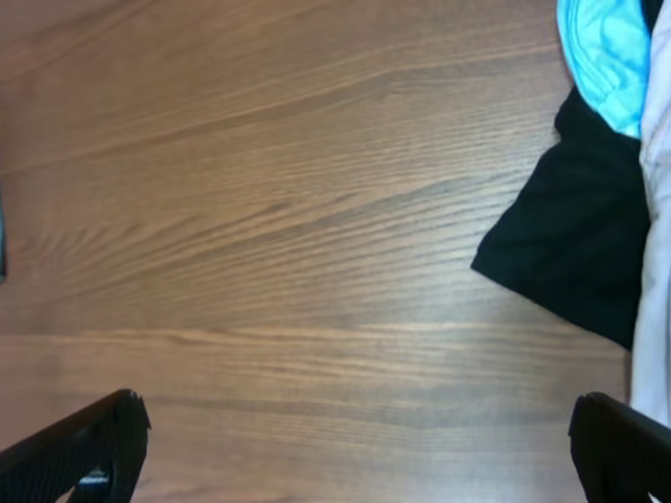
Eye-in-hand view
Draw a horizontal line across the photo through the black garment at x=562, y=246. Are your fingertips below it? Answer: Yes.
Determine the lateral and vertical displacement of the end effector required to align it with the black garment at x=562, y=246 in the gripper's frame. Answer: Right by 151 mm, down by 67 mm.
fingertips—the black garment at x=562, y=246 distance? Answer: 290 mm.
